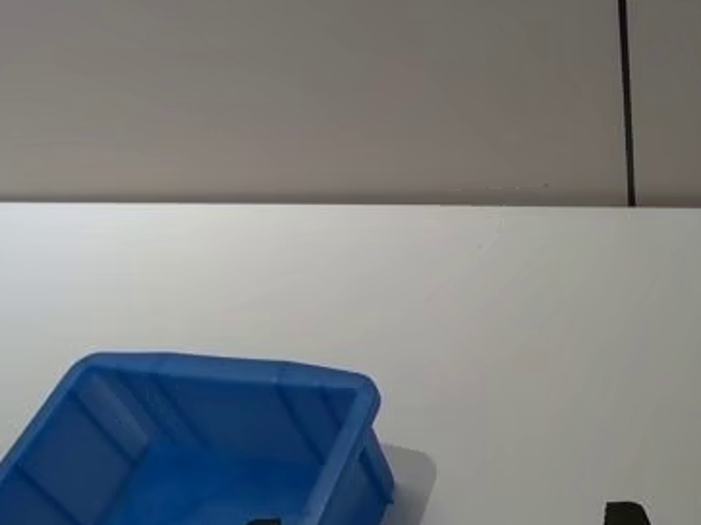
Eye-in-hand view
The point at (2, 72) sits 641 millimetres from the camera.
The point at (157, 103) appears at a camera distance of 604 millimetres.
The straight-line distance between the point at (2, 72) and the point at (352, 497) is 480 millimetres.
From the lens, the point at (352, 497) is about 337 millimetres away.
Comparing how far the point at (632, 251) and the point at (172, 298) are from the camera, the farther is the point at (172, 298).
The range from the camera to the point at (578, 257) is 467 millimetres.
